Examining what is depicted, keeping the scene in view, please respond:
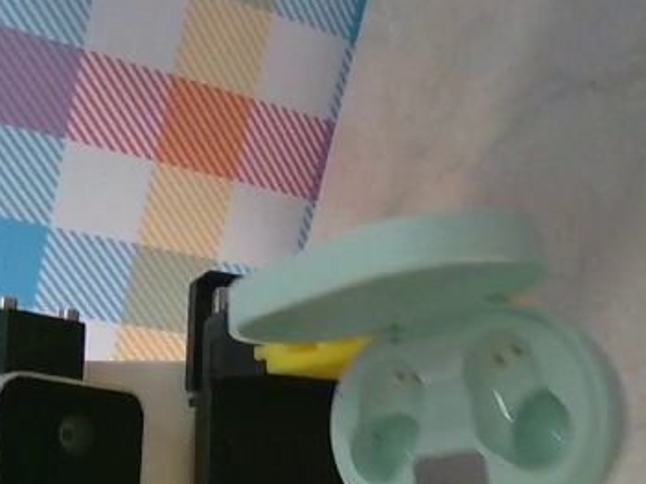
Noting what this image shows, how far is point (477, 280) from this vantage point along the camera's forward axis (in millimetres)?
115

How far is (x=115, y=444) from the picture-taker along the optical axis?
160 millimetres

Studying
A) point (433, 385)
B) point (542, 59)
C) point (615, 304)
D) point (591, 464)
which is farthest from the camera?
point (542, 59)

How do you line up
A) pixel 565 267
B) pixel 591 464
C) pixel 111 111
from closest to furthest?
pixel 591 464 → pixel 565 267 → pixel 111 111

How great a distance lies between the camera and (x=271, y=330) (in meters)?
0.13

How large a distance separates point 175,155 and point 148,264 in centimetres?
11.7

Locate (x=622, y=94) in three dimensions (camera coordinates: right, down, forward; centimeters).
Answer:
(15.9, -7.7, 39.5)

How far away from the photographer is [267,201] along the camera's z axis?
31.45 inches

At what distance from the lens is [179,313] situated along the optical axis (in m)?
0.78

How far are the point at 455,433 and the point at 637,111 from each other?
30.7 centimetres

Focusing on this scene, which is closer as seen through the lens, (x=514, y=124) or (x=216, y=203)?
(x=514, y=124)

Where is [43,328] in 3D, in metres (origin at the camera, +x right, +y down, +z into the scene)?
(-0.065, 0.020, 0.165)

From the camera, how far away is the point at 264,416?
18.7 centimetres

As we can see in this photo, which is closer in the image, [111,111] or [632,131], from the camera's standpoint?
[632,131]

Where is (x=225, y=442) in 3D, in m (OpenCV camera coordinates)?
(-0.025, 0.051, 0.181)

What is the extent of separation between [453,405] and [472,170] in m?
0.39

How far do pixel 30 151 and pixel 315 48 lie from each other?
12.30 inches

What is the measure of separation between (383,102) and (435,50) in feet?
0.27

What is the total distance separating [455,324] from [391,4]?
1.979 ft

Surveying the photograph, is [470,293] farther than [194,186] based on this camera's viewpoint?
No

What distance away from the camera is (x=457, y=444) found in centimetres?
12.7

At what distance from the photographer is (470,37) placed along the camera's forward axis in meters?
0.55

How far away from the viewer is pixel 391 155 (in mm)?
624
